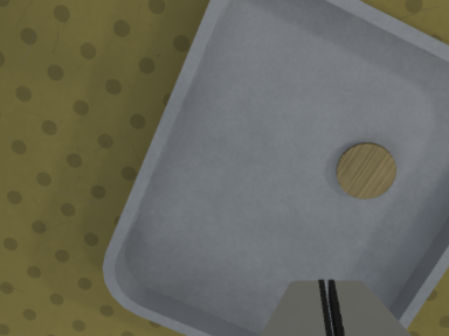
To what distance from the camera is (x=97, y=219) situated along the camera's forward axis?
8.25 inches

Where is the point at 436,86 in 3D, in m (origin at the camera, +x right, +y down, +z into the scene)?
(0.071, -0.027, 0.173)

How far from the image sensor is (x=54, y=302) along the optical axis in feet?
0.738

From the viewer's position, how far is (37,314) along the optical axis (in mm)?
228

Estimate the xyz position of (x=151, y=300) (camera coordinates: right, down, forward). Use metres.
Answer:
(-0.028, 0.051, 0.208)

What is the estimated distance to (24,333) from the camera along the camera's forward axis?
232 millimetres

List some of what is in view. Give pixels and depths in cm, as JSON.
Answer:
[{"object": "coin", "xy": [366, 171], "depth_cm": 18.4}, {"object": "tray", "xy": [282, 149], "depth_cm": 18.8}]

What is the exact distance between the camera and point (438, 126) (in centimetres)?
17.8

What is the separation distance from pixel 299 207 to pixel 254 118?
0.123ft

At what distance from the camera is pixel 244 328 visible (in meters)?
0.215

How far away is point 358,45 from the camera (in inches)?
6.79

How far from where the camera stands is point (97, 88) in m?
0.192
